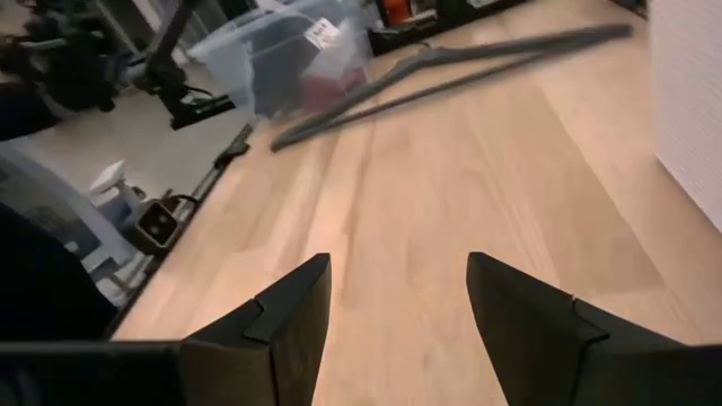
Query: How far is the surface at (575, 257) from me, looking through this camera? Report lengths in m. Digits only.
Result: 0.212
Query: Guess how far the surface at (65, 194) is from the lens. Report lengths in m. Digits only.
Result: 1.197
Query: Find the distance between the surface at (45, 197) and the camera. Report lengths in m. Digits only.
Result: 1.182
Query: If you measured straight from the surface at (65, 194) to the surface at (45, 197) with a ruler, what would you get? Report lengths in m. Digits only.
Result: 0.058
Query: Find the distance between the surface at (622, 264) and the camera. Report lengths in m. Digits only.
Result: 0.198
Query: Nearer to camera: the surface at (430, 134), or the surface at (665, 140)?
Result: surface at (665, 140)
